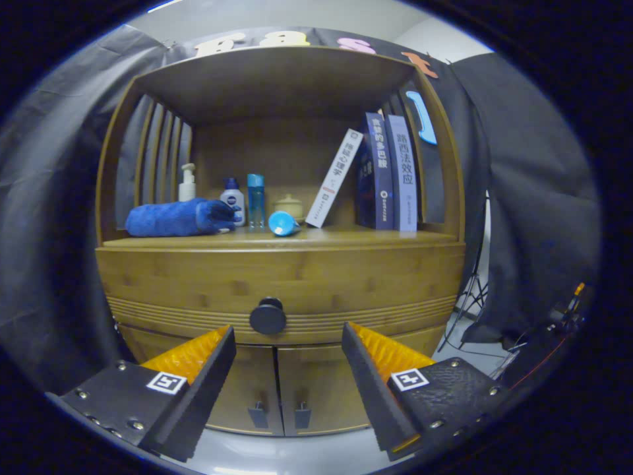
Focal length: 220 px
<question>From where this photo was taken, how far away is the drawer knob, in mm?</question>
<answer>~203mm</answer>
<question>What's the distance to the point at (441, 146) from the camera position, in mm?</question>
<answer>~273mm</answer>
